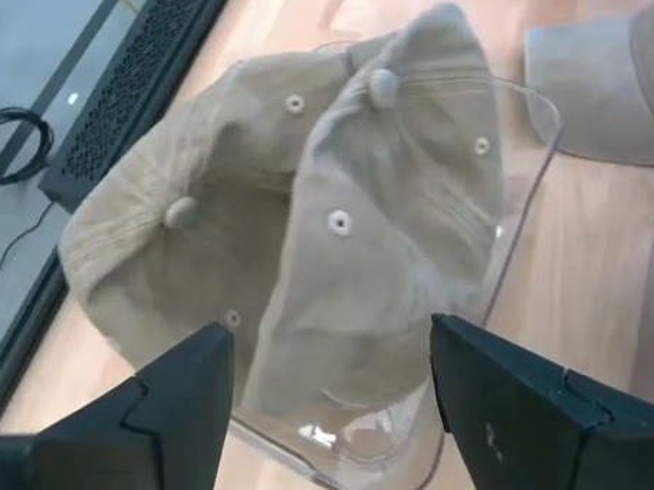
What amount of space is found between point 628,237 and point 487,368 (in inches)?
13.51

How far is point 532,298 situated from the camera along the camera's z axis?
35.0 cm

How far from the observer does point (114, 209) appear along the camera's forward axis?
199 millimetres

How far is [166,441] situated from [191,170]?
0.500 ft

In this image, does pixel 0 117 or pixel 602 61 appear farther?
pixel 0 117

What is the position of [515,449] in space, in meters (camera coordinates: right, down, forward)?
(0.029, 0.032, 0.075)

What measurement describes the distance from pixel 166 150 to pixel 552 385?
0.584 ft

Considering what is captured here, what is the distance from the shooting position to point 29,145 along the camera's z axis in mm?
1549

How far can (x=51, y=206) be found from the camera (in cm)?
146.2

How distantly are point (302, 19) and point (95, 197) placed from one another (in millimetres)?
364

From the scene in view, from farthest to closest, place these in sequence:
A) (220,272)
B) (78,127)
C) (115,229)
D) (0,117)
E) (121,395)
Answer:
1. (0,117)
2. (78,127)
3. (220,272)
4. (115,229)
5. (121,395)

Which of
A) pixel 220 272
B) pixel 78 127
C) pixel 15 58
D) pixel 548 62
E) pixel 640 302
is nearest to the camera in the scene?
pixel 220 272

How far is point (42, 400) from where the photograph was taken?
34.5 cm

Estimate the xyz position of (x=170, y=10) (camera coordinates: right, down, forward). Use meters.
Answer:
(-0.316, -0.471, 0.907)

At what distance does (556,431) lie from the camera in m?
0.065

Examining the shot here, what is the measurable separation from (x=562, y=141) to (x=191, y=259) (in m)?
0.321

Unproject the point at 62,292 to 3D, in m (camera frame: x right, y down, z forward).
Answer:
(-0.226, 0.041, 0.377)

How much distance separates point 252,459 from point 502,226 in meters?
0.256

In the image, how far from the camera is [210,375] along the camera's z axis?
0.080 m

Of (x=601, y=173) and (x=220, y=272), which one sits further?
(x=601, y=173)

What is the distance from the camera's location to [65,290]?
0.379 meters

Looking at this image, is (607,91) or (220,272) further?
(607,91)

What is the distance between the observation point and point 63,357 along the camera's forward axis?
358 mm
